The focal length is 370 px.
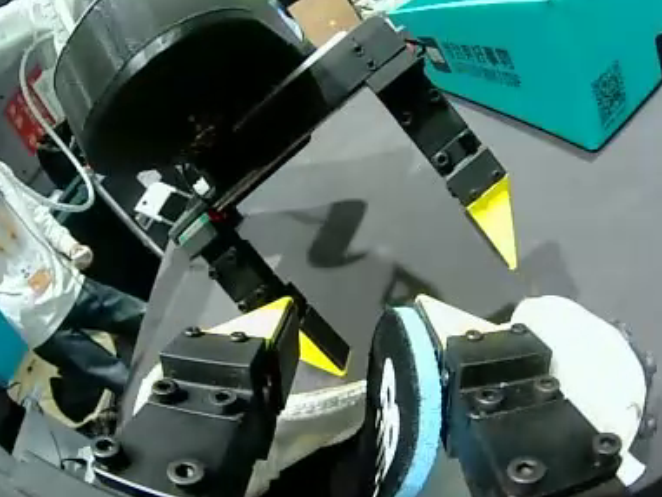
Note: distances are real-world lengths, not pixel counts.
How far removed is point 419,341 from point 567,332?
1.52 inches

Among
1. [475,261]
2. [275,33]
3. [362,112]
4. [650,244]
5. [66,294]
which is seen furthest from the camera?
[66,294]

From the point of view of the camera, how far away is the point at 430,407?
6.9cm

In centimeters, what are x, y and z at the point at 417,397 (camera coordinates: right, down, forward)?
(1.7, 3.1, 7.0)

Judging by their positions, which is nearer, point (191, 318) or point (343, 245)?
point (343, 245)

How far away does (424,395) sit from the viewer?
0.070m

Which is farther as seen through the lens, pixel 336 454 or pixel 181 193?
pixel 181 193

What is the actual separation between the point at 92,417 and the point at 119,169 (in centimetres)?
181.9

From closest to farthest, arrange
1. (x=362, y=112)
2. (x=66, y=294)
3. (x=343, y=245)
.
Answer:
(x=343, y=245) → (x=362, y=112) → (x=66, y=294)

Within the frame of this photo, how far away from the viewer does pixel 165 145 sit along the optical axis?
106 millimetres

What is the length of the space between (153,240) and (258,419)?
6.951ft

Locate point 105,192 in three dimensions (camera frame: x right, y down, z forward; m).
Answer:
(-1.248, -0.243, 1.747)

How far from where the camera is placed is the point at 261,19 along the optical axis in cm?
8.4

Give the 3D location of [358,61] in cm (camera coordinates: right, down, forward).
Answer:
(0.9, -6.4, 11.5)

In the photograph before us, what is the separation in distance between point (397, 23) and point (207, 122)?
1.522ft

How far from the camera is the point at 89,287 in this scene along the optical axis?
1.154 metres

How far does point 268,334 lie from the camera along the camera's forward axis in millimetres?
98

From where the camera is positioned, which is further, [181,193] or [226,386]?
[181,193]

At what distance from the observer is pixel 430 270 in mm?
296

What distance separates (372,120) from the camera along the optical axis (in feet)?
1.922

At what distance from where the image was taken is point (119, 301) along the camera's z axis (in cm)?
126.0

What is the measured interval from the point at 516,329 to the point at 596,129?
0.250 meters

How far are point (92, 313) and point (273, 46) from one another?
4.601 ft
